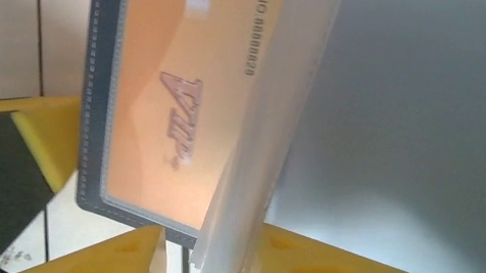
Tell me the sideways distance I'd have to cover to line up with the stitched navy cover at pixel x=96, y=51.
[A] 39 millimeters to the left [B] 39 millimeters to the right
[A]
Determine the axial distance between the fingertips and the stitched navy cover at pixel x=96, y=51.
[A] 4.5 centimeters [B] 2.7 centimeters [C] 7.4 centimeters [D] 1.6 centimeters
[C]
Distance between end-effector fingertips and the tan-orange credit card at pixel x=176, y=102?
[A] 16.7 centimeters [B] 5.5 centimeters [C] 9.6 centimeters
[B]
